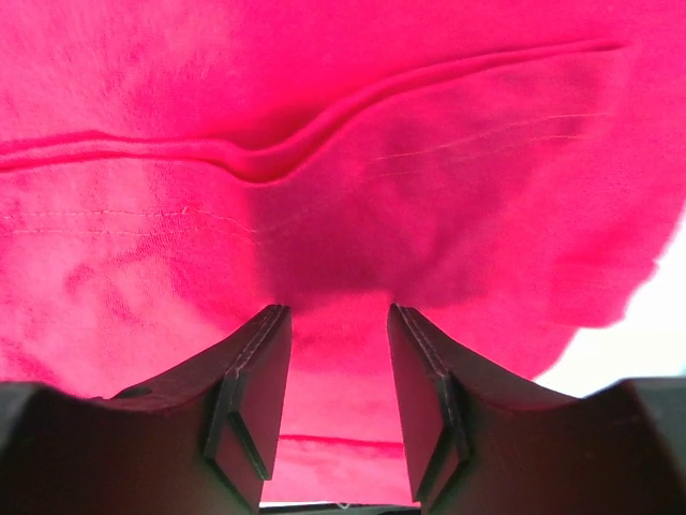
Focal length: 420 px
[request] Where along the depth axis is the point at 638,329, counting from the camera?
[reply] About 18.7 centimetres.
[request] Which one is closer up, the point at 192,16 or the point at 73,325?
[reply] The point at 192,16 is closer.
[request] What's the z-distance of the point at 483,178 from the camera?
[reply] 13.1 centimetres.
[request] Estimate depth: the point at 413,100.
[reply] Approximately 11.8 centimetres.
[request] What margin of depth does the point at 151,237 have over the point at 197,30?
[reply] Roughly 3.5 centimetres farther from the camera.
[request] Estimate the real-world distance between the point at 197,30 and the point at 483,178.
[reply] It comes to 9.1 centimetres.
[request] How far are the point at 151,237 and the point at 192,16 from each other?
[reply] 6.9 centimetres
